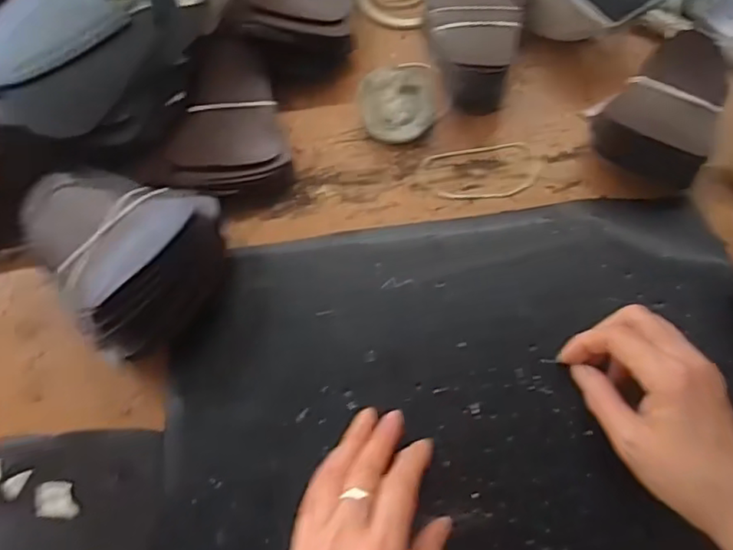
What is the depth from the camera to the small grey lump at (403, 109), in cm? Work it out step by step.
Edges: (398, 65), (398, 145)
Real size parallel to the image plane: about 7.0 cm
Apparent size = 145 - 65 = 80 px
Focal length: about 600 px
Depth = focal length * real size / apparent size = 600 * 7.0 / 80 = 52.5 cm
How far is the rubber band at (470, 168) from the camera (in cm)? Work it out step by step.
Edges: (414, 184), (543, 165)
Real size parallel to the image plane: about 11.0 cm
Apparent size = sqrt((543 - 414)^2 + (184 - 165)^2) = 130 px
Depth = focal length * real size / apparent size = 600 * 11.0 / 130 = 50.8 cm
